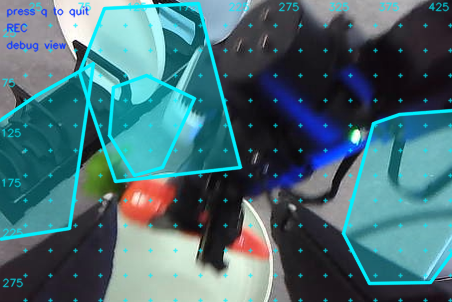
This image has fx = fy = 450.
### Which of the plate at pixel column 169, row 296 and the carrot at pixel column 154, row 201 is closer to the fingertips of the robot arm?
the carrot

